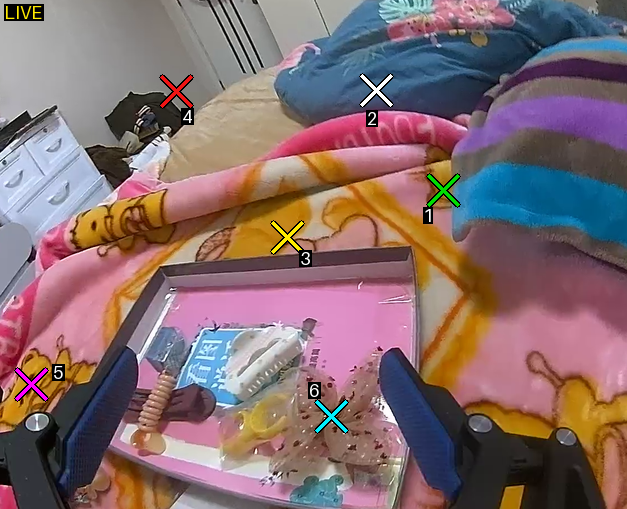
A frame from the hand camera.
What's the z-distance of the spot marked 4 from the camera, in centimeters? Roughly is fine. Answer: Around 260 cm.
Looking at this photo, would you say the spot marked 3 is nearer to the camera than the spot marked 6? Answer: No.
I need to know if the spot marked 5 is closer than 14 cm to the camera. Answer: No.
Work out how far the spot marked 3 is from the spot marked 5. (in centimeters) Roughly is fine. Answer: Around 43 cm.
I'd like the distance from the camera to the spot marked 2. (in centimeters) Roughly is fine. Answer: Around 49 cm.
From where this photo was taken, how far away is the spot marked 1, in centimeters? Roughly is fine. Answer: Around 40 cm.
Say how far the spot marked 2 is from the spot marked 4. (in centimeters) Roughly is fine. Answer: Around 275 cm.
